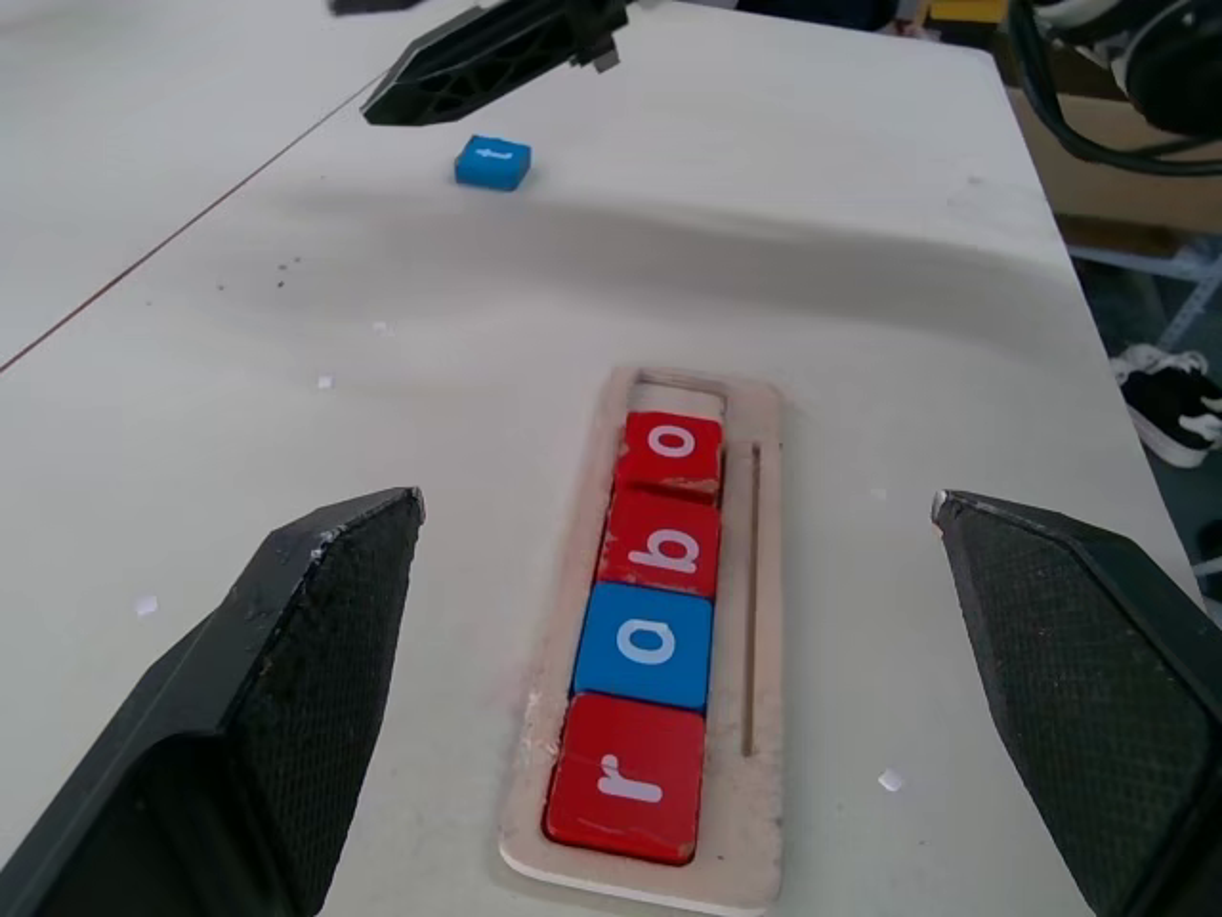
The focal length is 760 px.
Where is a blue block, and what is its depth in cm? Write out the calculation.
Position in the image: (493, 159)
Opposite edges: (457, 158), (527, 169)
Apparent size = sqrt((527 - 457)^2 + (169 - 158)^2) = 71 px
Actual size ≈ 3.3 cm
Depth = focal length * actual size / apparent size = 760 * 3.3 / 71 = 35.3 cm
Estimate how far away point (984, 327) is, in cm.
31.8
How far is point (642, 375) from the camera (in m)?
0.27
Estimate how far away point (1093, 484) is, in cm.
25.6
